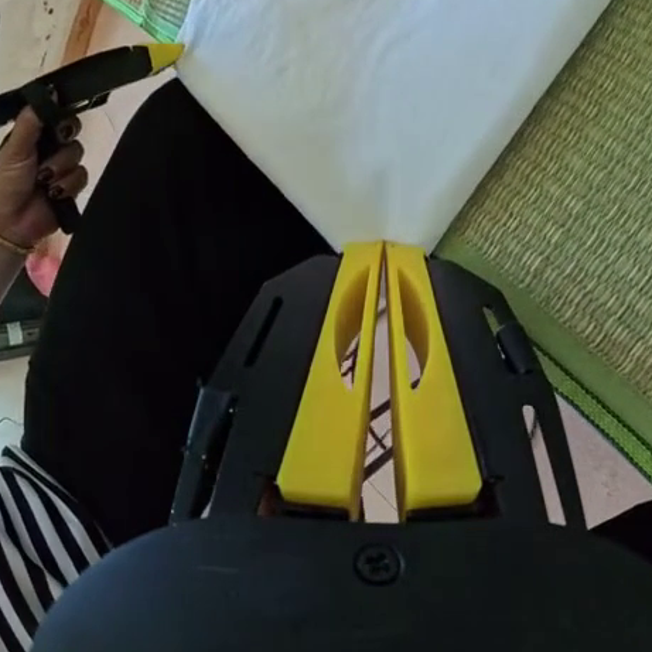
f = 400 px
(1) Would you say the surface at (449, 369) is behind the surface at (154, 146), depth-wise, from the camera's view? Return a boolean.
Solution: False
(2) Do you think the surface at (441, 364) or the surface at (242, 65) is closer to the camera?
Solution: The surface at (441, 364).
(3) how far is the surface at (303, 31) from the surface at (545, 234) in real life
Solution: 174 mm.
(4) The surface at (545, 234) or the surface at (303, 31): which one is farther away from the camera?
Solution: The surface at (303, 31).
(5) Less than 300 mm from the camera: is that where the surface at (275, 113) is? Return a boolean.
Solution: True
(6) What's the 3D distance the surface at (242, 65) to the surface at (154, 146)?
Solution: 109 mm.
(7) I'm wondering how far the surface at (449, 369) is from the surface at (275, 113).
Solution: 187 mm.
